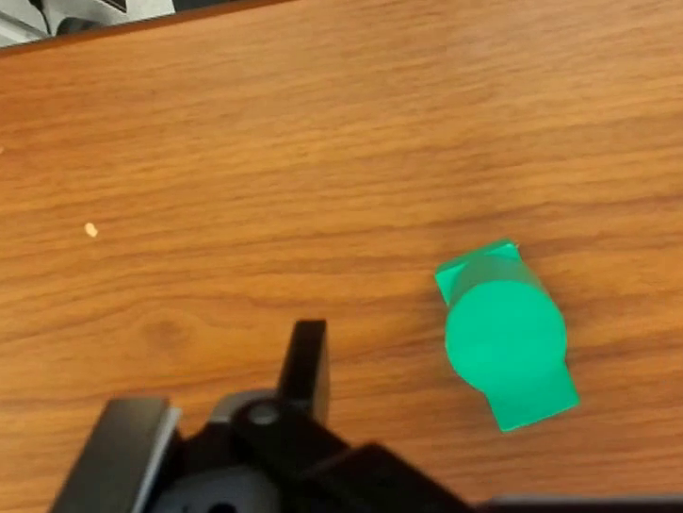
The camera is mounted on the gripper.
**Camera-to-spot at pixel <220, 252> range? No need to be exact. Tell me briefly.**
I'd say 0.27 metres.

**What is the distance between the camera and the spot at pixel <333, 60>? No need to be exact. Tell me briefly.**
It's 0.26 metres away.

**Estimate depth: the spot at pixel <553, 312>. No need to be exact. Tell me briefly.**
Roughly 0.22 metres from the viewpoint.

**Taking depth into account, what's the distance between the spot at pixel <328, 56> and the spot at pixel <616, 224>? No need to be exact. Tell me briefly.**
roughly 0.12 metres

